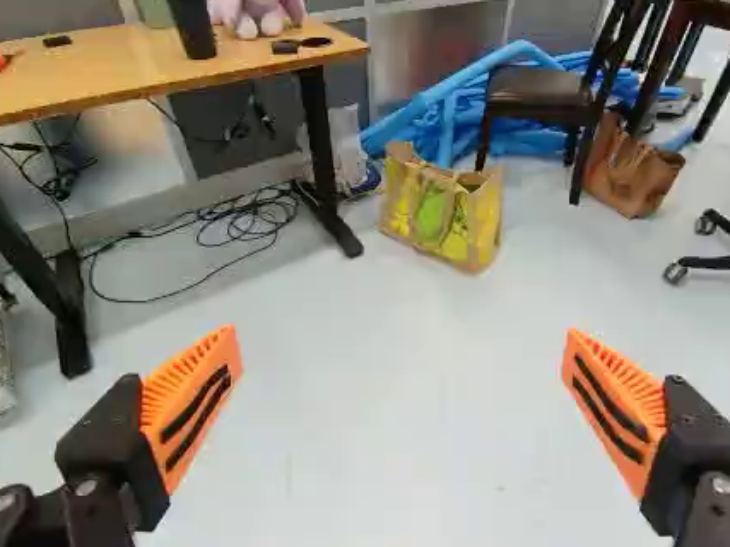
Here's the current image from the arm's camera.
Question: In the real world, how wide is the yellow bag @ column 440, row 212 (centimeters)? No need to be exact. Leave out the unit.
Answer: 31

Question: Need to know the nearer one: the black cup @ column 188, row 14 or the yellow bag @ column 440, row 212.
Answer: black cup

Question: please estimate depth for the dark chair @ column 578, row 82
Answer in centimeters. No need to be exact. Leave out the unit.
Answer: 167

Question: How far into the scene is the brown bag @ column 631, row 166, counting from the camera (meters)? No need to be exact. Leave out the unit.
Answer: 1.63

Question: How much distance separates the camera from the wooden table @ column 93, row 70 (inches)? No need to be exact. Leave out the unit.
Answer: 36

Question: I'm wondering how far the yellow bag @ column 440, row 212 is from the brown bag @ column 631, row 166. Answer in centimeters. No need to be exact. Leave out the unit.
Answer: 82

